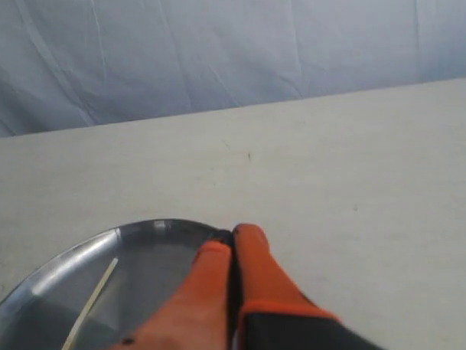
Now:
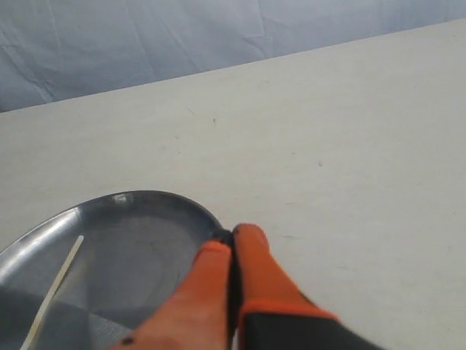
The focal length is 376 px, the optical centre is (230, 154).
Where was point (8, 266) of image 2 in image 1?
[47, 280]
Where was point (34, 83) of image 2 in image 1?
[79, 106]
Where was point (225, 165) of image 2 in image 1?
[258, 199]
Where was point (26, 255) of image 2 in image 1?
[65, 271]
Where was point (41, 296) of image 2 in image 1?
[77, 311]
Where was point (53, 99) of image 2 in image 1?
[94, 122]
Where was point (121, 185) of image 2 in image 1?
[156, 211]
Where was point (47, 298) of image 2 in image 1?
[82, 313]
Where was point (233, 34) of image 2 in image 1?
[270, 73]
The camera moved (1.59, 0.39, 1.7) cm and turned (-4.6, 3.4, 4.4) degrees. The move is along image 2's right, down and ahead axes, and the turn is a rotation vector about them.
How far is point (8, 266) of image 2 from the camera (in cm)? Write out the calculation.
Match in image 1: (47, 280)
Lens distortion: small
Corrected for the turn = (47, 280) rotated by (4.6, -3.4, -4.4) degrees = (33, 265)
Parallax in x = 33 - 8 = 25 px
Pixels from centre = 33 - 230 = -197 px
Depth = (focal length · move right - pixels from centre · move ahead) / parallax = (376 · 1.59 - (-197) · 1.7) / 25 = (597.84 - (-334.9)) / 25 = 932.74 / 25 = 37.3 cm
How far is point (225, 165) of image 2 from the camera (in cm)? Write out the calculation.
Match in image 1: (258, 199)
Lens distortion: small
Corrected for the turn = (258, 199) rotated by (4.6, -3.4, -4.4) degrees = (238, 167)
Parallax in x = 238 - 225 = 13 px
Pixels from centre = 238 - 230 = 8 px
Depth = (focal length · move right - pixels from centre · move ahead) / parallax = (376 · 1.59 - 8 · 1.7) / 13 = (597.84 - 13.6) / 13 = 584.24 / 13 = 44.9 cm
